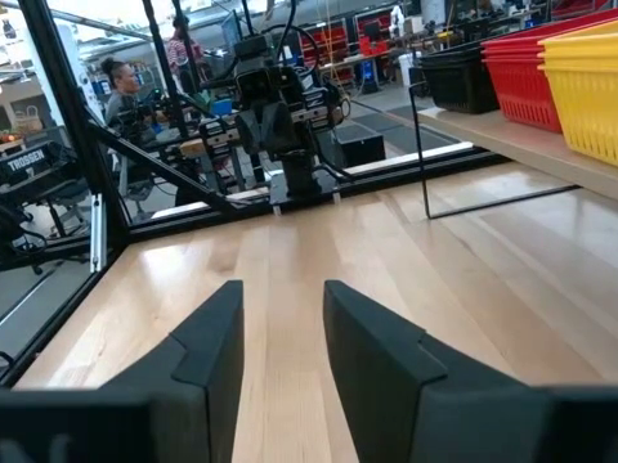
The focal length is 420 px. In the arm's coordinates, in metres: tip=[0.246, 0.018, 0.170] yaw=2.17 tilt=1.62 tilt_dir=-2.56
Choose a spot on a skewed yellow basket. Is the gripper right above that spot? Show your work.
Skewed yellow basket: at (603, 68)
Where the gripper would land: below the image
Gap right in the image: about 0.189 m
Gap up in the image: about 0.141 m
Image right, in the arm's axes = (cos(yaw), sin(yaw)) = (cos(2.17), sin(2.17)) = (-0.564, 0.826)
Image up, in the arm's axes = (-sin(yaw), cos(yaw)) = (-0.826, -0.564)
Move = gap right * image right + gap up * image up = 0.189 * (-0.564, 0.826) + 0.141 * (-0.826, -0.564) = (-0.223, 0.077) m
Target = tip + move = (0.246, 0.018) + (-0.223, 0.077) = (0.023, 0.095) m
Distance to move = sqrt((-0.223)^2 + 0.077^2) = 0.236 m
Lined up (within 0.02 m)? 0.236 >= 0.02, so no
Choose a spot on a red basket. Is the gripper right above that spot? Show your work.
Red basket: at (511, 53)
Where the gripper would land: below the image
Gap right in the image: about 0.205 m
Gap up in the image: about 0.250 m
Image right, in the arm's axes = (cos(yaw), sin(yaw)) = (cos(2.17), sin(2.17)) = (-0.564, 0.826)
Image up, in the arm's axes = (-sin(yaw), cos(yaw)) = (-0.826, -0.564)
Move = gap right * image right + gap up * image up = 0.205 * (-0.564, 0.826) + 0.250 * (-0.826, -0.564) = (-0.322, 0.028) m
Target = tip + move = (0.246, 0.018) + (-0.322, 0.028) = (-0.076, 0.046) m
Distance to move = sqrt((-0.322)^2 + 0.028^2) = 0.323 m
Lined up (within 0.02 m)? 0.323 >= 0.02, so no
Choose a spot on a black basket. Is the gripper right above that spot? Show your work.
Black basket: at (456, 75)
Where the gripper would land: below the image
Gap right in the image: about 0.218 m
Gap up in the image: about 0.373 m
Image right, in the arm's axes = (cos(yaw), sin(yaw)) = (cos(2.17), sin(2.17)) = (-0.564, 0.826)
Image up, in the arm's axes = (-sin(yaw), cos(yaw)) = (-0.826, -0.564)
Move = gap right * image right + gap up * image up = 0.218 * (-0.564, 0.826) + 0.373 * (-0.826, -0.564) = (-0.431, -0.030) m
Target = tip + move = (0.246, 0.018) + (-0.431, -0.030) = (-0.185, -0.012) m
Distance to move = sqrt((-0.431)^2 + (-0.030)^2) = 0.432 m
Lined up (within 0.02 m)? 0.432 >= 0.02, so no
